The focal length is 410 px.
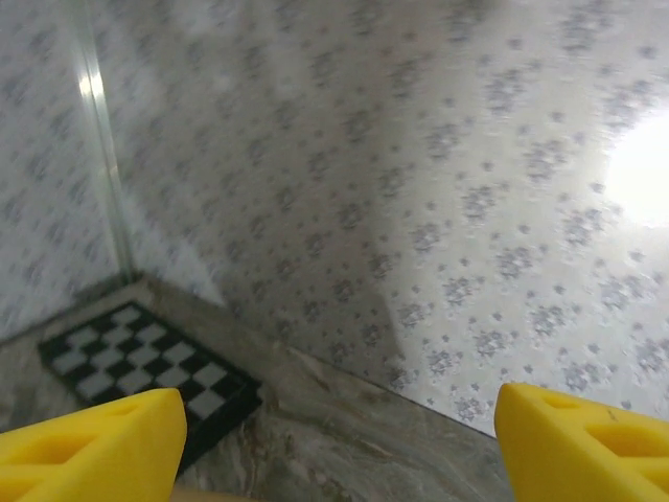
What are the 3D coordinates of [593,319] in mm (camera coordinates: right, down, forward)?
(310, 82, 487)

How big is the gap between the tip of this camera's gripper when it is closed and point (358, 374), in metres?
0.653

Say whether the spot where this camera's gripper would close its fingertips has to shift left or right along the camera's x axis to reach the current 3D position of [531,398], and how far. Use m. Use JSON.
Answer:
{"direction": "right", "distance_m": 0.038}

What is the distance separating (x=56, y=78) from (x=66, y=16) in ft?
0.344

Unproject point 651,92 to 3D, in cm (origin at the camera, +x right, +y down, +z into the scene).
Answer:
(30.0, -15.1, 38.4)

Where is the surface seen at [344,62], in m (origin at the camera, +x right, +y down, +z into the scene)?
(0.011, -0.241, 0.518)

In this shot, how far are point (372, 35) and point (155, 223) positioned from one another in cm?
58.8

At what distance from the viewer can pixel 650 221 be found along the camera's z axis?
1.384 feet

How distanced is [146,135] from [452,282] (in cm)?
60.7

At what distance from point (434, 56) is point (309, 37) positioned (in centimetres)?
16.9

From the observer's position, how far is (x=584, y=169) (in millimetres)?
434

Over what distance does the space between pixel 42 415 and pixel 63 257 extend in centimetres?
32.9

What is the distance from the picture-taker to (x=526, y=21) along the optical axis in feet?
1.347

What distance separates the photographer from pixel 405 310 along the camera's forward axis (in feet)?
2.025

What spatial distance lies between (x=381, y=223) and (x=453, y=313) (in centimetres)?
16.4

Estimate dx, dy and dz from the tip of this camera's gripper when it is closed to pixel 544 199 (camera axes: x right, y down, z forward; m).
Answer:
(0.237, -0.095, 0.371)

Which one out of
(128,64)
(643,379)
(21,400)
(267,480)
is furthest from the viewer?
(128,64)

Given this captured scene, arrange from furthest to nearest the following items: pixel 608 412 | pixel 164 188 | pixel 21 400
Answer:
pixel 164 188 > pixel 21 400 > pixel 608 412

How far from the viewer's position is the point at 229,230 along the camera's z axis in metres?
0.742

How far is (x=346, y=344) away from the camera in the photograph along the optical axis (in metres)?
0.706

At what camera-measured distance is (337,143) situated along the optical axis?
1.863 ft

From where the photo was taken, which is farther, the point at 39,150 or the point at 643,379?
the point at 39,150

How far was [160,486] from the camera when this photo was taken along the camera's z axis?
0.083 meters

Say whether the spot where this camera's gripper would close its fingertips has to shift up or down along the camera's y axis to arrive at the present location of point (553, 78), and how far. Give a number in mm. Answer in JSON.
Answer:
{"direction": "up", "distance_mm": 213}

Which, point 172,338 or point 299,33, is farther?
point 172,338

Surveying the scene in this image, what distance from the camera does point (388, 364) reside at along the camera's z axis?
2.216 ft

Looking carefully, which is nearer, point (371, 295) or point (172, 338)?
point (371, 295)
